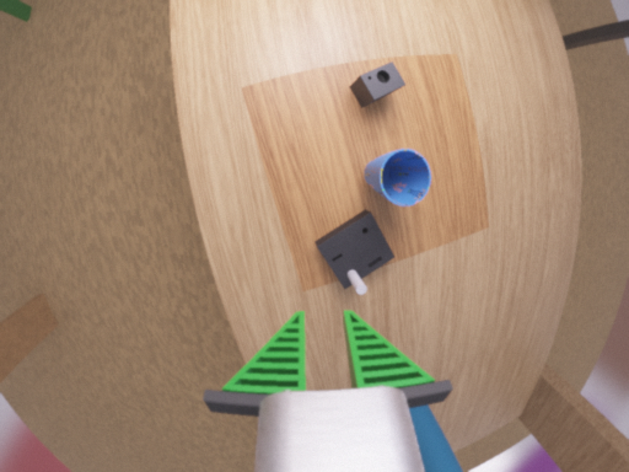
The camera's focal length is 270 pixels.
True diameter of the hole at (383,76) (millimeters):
21
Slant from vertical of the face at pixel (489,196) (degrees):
89
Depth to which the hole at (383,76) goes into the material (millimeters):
21
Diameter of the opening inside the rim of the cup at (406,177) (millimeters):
72
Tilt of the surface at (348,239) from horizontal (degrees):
0
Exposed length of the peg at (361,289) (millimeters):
60
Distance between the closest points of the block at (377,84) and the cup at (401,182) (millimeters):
82
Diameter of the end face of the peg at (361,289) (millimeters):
16
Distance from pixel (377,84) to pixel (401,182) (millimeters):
159
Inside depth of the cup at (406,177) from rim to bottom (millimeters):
110
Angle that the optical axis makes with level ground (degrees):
73
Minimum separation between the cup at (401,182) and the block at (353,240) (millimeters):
36
